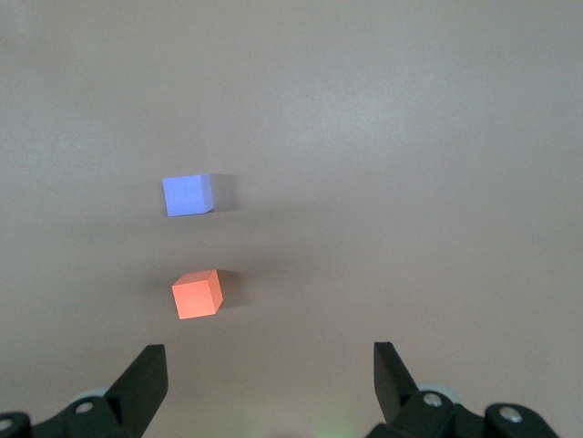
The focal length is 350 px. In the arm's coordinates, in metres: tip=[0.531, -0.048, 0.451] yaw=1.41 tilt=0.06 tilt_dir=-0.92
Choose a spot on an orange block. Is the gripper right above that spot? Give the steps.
Orange block: at (197, 292)
Where the gripper would land: (296, 212)
Error right in the picture ≈ -0.162 m
Error up in the picture ≈ -0.121 m
Picture right, in the arm's axes = (cos(yaw), sin(yaw)) = (cos(1.41), sin(1.41)) = (0.160, 0.987)
Picture up, in the arm's axes = (-sin(yaw), cos(yaw)) = (-0.987, 0.160)
Move = error right × picture right + error up × picture up = -0.162 × (0.160, 0.987) + (-0.121) × (-0.987, 0.160) = (0.094, -0.179) m
Target = tip + move = (0.531, -0.048) + (0.094, -0.179) = (0.625, -0.227) m
Length of the move = √(0.094² + (-0.179)²) = 0.202 m
Lined up (within 0.02 m)? 0.202 ≥ 0.02, so no
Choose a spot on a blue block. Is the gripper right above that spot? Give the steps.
Blue block: at (187, 193)
Where the gripper would land: (296, 212)
Error right in the picture ≈ -0.167 m
Error up in the picture ≈ 0.040 m
Picture right, in the arm's axes = (cos(yaw), sin(yaw)) = (cos(1.41), sin(1.41)) = (0.160, 0.987)
Picture up, in the arm's axes = (-sin(yaw), cos(yaw)) = (-0.987, 0.160)
Move = error right × picture right + error up × picture up = -0.167 × (0.160, 0.987) + 0.040 × (-0.987, 0.160) = (-0.066, -0.158) m
Target = tip + move = (0.531, -0.048) + (-0.066, -0.158) = (0.465, -0.206) m
Length of the move = √((-0.066)² + (-0.158)²) = 0.171 m
Lined up (within 0.02 m)? 0.171 ≥ 0.02, so no
